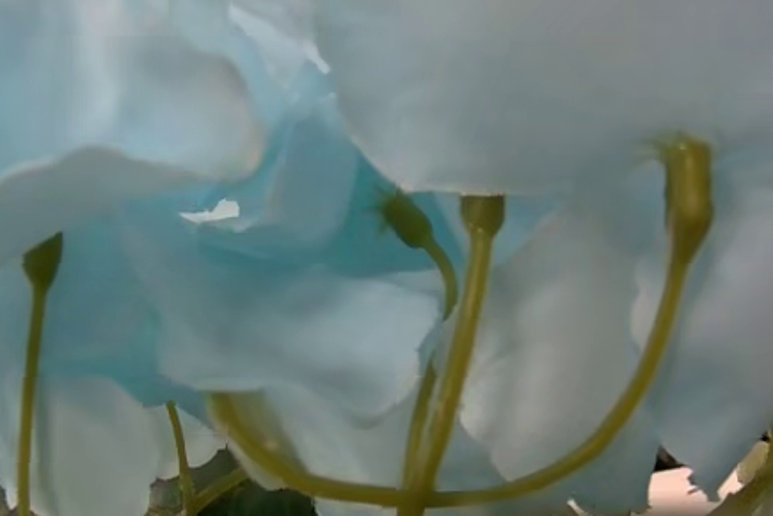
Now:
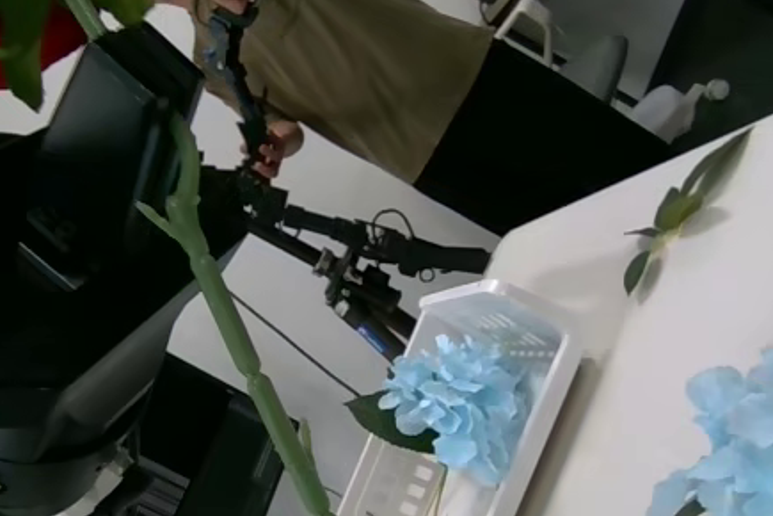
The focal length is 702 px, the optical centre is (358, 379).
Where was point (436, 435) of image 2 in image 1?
out of view
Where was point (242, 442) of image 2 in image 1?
out of view
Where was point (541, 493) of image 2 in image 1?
out of view
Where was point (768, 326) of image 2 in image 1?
out of view
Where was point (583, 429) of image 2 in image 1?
out of view
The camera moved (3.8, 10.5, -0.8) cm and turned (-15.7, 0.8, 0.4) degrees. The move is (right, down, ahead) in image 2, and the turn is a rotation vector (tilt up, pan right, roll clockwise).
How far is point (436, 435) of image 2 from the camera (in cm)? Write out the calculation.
Same point in image 1: out of view, so can't triangulate
Estimated depth ≈ 68.5 cm
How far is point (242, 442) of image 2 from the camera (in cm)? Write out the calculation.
Same point in image 1: out of view, so can't triangulate
Estimated depth ≈ 217.9 cm
